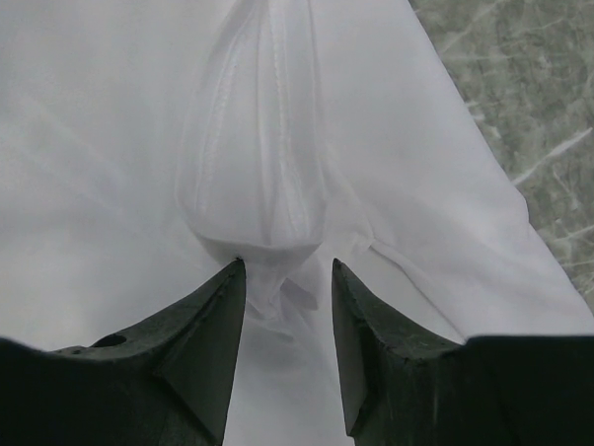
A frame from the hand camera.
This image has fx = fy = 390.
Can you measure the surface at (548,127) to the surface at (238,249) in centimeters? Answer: 18.4 centimetres
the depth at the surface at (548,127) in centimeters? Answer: 21.5 centimetres
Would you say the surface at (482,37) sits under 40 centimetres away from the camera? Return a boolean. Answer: True
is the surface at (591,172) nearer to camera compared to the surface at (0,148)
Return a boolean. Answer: False
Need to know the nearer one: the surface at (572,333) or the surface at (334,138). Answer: The surface at (334,138)
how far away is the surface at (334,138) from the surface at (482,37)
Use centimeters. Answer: 9.3 centimetres
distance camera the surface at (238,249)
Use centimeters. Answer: 17.0 centimetres
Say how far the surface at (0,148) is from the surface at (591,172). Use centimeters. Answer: 30.2 centimetres
